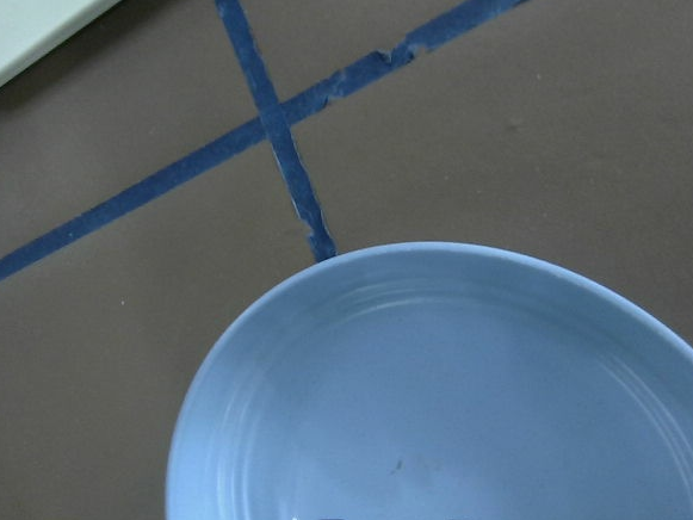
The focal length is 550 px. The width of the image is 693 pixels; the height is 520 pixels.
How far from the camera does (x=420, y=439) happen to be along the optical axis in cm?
19.5

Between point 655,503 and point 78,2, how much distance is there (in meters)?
0.285

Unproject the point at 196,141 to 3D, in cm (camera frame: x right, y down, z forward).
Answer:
(-6.1, -4.9, 22.5)

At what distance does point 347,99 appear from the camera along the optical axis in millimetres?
202

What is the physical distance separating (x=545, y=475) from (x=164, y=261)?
167 millimetres

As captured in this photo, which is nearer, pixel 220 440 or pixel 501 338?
pixel 501 338

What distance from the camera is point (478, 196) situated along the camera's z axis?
7.35 inches

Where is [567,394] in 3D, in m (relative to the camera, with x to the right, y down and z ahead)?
(0.071, 0.043, 0.177)

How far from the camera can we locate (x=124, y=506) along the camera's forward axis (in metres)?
0.248

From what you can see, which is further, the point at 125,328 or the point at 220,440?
the point at 125,328

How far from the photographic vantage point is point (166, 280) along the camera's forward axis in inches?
9.21

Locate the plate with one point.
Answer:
[445, 378]

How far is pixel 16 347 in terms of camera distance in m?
0.267

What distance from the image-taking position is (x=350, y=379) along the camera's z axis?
20.2cm

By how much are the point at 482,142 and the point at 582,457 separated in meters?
0.108

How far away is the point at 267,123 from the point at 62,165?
10.6 centimetres

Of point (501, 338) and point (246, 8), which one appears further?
point (246, 8)

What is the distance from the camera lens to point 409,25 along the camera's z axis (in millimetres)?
192
